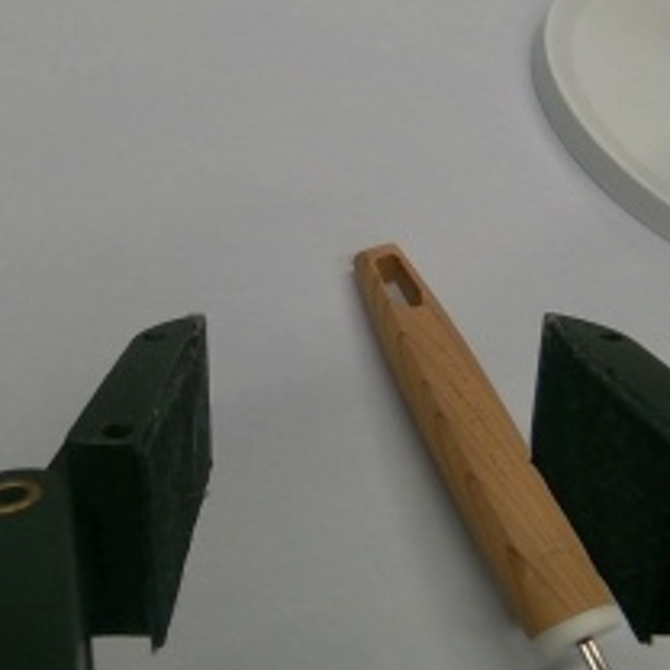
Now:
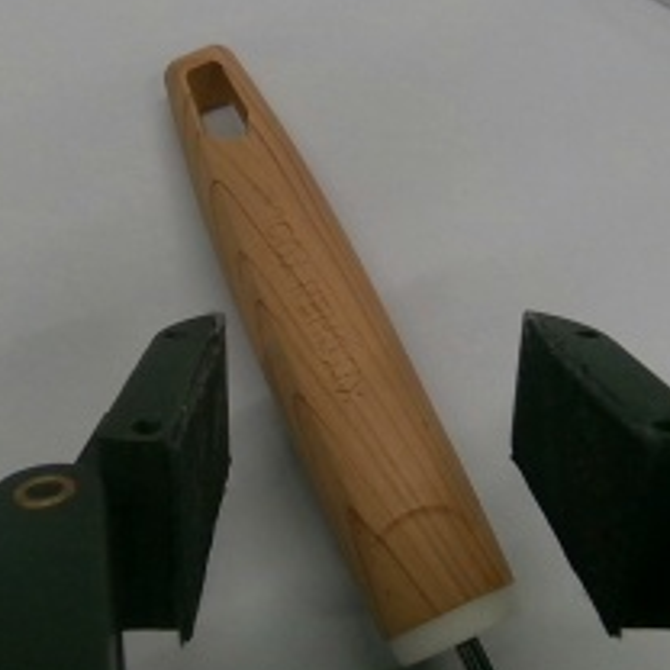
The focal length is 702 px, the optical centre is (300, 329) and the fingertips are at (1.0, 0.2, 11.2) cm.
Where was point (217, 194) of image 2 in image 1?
[403, 342]
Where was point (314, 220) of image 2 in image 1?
[472, 366]
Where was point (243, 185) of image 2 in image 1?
[422, 336]
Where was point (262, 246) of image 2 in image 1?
[440, 377]
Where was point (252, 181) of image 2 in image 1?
[429, 335]
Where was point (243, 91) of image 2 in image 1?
[416, 277]
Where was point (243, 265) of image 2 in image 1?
[425, 389]
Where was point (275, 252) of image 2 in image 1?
[449, 382]
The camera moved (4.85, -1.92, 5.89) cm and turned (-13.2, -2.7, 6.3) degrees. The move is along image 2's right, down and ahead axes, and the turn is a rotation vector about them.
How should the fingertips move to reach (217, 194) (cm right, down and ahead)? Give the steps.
Match in image 1: (403, 342)
Lens distortion: small
Without the rotation = (403, 342) rotated by (13.2, 2.7, -6.3) degrees = (432, 164)
Shift in x = 432 - 217 = 215 px
Pixels from centre = 432 - 300 = 132 px
Depth = (focal length * move right - pixels from centre * move ahead) / shift = (702 * 4.85 - 132 * 5.89) / 215 = (3404.7 - 777.48) / 215 = 2627.22 / 215 = 12.2 cm
Right of the camera = (x - centre x) * depth / focal length = (217 - 300) * 12.2 / 702 = -1.4 cm
Down from the camera = (y - centre y) * depth / focal length = (194 - 329) * 12.2 / 702 = -2.3 cm
Offset = (right, down, depth) - fingertips = (-1.4, -2.3, 12.2) - (1.0, 0.2, 11.2) = (-2.4, -2.5, 1.0) cm
Between the fingers? no
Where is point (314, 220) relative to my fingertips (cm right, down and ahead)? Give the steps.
Match in image 1: (472, 366)
Lens distortion: small
Without the rotation = (472, 366) rotated by (13.2, 2.7, -6.3) degrees = (505, 181)
Shift in x = 505 - 314 = 191 px
Pixels from centre = 505 - 300 = 205 px
Depth = (focal length * move right - pixels from centre * move ahead) / shift = (702 * 4.85 - 205 * 5.89) / 191 = (3404.7 - 1207.45) / 191 = 2197.25 / 191 = 11.5 cm
Right of the camera = (x - centre x) * depth / focal length = (314 - 300) * 11.5 / 702 = 0.2 cm
Down from the camera = (y - centre y) * depth / focal length = (220 - 329) * 11.5 / 702 = -1.8 cm
Offset = (right, down, depth) - fingertips = (0.2, -1.8, 11.5) - (1.0, 0.2, 11.2) = (-0.8, -2.0, 0.3) cm
Between the fingers? maybe
